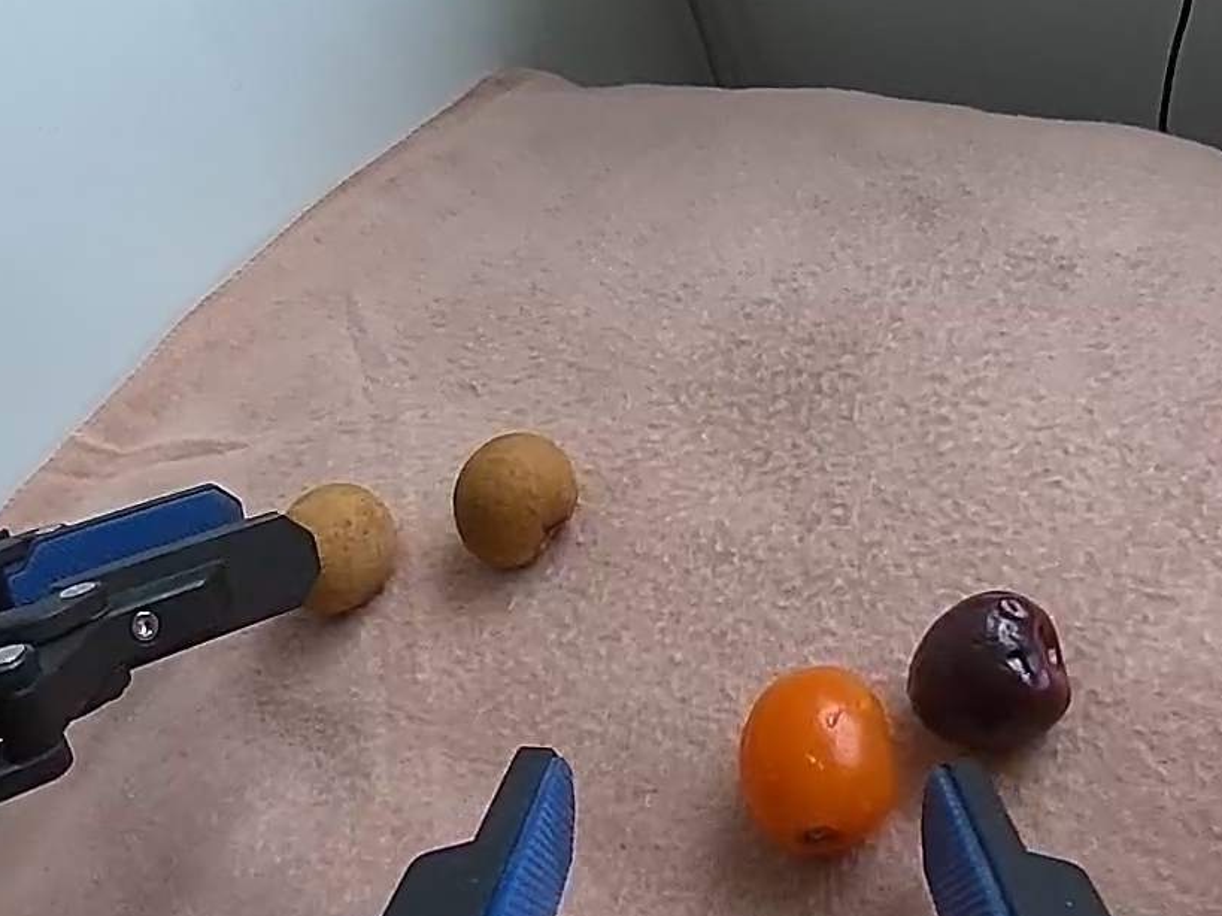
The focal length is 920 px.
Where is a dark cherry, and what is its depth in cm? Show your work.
Position in the image: (984, 682)
Edges: (909, 693), (1062, 654)
Span in pixels = √((1062 − 909)² + (693 − 654)²) = 158 px
True span ≈ 2.4 cm
Depth = focal length × true span ÷ span in pixels = 920 × 2.4 ÷ 158 = 14.0 cm
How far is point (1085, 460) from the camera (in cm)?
16.5
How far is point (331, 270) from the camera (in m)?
0.30
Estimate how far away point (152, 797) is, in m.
0.17
